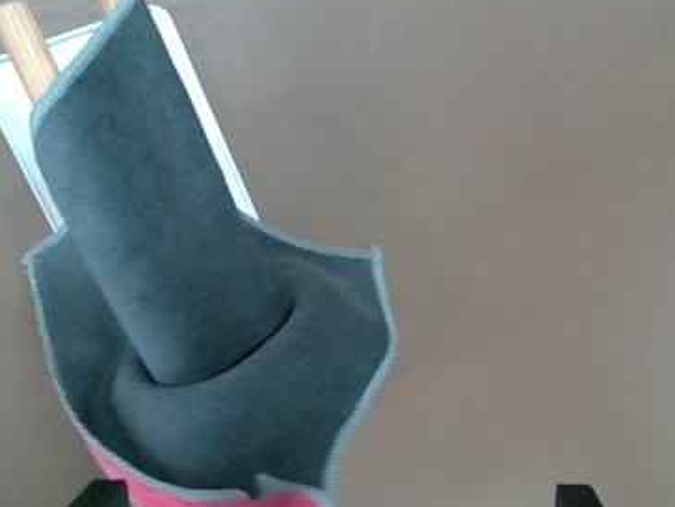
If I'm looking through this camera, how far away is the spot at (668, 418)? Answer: About 0.564 m.
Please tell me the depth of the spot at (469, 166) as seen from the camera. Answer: About 0.479 m.
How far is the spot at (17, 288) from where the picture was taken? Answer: About 0.414 m.
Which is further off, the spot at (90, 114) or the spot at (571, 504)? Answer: The spot at (90, 114).
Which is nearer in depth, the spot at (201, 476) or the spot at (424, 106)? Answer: The spot at (201, 476).
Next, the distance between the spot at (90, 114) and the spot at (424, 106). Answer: About 0.270 m.
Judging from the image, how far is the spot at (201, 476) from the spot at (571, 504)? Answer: About 0.201 m.
